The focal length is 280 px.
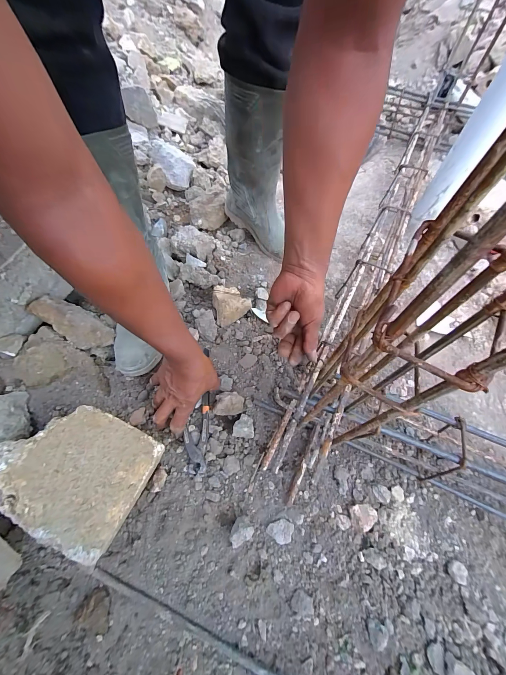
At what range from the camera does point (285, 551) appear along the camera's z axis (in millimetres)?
413

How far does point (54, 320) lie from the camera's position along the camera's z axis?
0.490m

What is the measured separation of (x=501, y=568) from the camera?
1.440 feet

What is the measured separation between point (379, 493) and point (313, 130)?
1.739ft

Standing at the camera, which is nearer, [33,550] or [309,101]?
[309,101]

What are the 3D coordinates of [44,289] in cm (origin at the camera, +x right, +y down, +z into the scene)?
(-39.3, -9.0, 52.0)

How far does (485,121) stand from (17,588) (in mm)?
1112

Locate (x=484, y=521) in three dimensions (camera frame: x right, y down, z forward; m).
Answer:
(0.390, 0.310, 0.465)

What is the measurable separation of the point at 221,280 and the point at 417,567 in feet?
2.169

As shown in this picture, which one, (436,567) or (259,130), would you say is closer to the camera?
(436,567)

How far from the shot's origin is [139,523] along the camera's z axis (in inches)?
16.03

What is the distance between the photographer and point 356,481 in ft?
1.559

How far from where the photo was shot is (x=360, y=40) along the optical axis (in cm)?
24.0

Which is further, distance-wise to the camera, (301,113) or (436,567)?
(436,567)

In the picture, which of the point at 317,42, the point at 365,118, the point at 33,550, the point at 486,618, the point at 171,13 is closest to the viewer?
the point at 317,42

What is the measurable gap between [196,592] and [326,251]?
1.639 ft

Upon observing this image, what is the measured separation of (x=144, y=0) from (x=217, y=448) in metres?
1.726

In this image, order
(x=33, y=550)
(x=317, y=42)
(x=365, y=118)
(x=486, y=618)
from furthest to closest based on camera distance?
(x=486, y=618), (x=33, y=550), (x=365, y=118), (x=317, y=42)

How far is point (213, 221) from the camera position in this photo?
76.5 cm

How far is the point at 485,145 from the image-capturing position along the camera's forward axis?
58.9 centimetres

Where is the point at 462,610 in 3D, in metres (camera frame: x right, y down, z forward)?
(0.310, 0.404, 0.408)

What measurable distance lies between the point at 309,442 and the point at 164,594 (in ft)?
0.969

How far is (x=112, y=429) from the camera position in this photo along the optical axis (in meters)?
0.399
